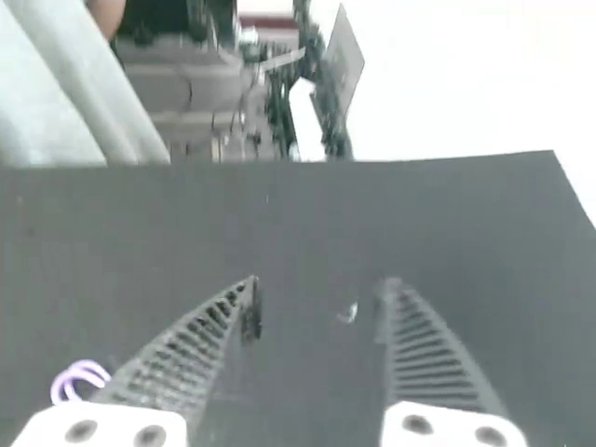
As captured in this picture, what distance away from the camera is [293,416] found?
32.3 centimetres

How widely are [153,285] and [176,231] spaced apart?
5.5cm

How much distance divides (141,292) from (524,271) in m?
0.350

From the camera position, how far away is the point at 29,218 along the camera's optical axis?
0.391 m

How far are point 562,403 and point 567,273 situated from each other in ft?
0.398

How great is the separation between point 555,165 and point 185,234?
0.401 m

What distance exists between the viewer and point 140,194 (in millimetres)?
411

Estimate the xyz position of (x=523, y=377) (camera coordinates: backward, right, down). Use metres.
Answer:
(-0.350, 0.191, 0.131)

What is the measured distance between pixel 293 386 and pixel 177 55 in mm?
1458

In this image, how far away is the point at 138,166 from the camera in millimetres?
428

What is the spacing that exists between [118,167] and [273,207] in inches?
6.36

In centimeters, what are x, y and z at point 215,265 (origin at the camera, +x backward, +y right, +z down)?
(-38.0, -6.9, 4.2)

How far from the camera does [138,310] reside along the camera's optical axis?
1.170ft

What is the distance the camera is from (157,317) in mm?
355

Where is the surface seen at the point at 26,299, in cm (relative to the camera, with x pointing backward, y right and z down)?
(-35.5, -22.3, 6.8)

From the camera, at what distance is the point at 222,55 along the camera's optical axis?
5.053 feet

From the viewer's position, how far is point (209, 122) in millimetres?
1390

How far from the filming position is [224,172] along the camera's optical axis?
42.9 cm

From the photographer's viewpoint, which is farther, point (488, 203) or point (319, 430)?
point (488, 203)

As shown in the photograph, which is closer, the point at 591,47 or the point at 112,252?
the point at 112,252
